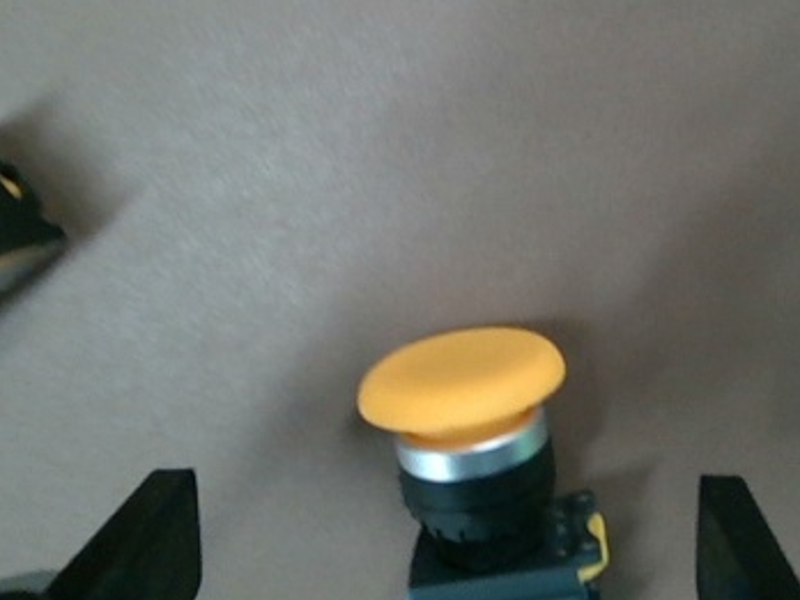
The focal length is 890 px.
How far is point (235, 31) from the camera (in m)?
0.181
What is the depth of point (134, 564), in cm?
12.4
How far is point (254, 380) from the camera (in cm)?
18.6
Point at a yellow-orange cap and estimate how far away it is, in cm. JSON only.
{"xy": [472, 382], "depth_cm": 15.2}
